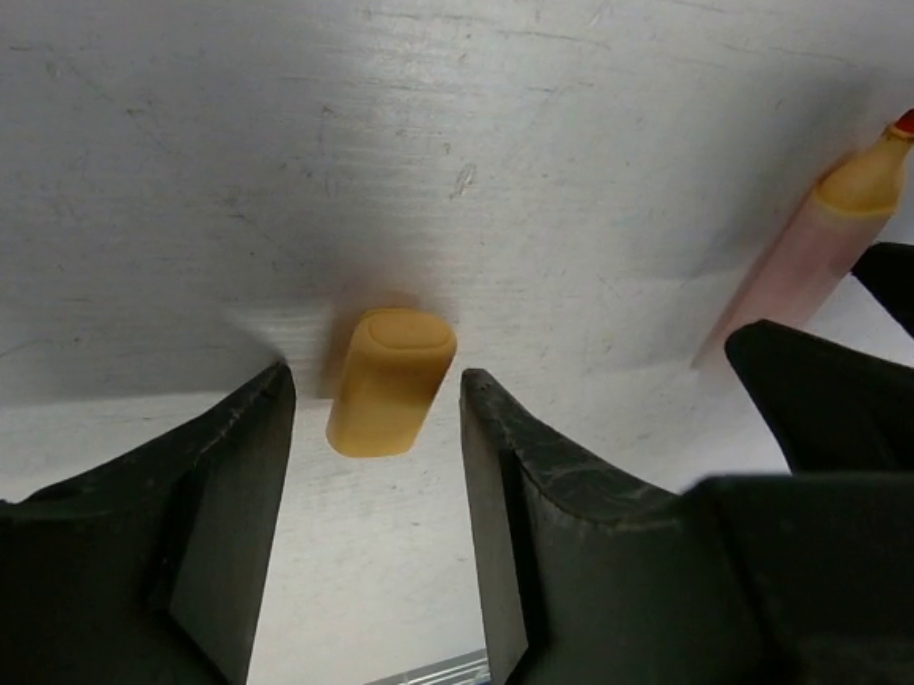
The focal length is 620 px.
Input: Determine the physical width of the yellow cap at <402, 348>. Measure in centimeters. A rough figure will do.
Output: about 2cm
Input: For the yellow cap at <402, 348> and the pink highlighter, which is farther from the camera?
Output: the pink highlighter
